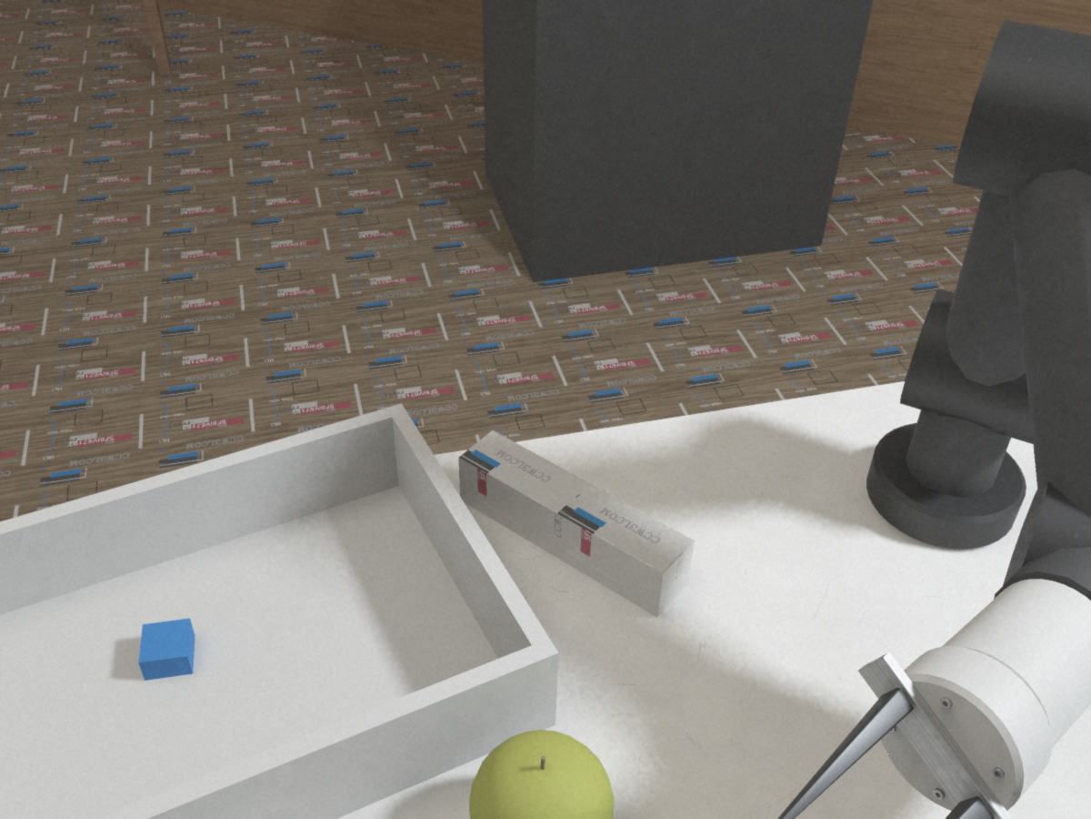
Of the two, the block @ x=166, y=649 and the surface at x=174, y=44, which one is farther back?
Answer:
The surface at x=174, y=44
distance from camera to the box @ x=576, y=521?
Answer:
786 millimetres
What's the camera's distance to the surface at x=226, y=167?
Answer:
3193 millimetres
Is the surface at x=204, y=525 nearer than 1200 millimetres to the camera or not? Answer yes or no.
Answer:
Yes
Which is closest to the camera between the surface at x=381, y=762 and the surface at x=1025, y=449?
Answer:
The surface at x=381, y=762
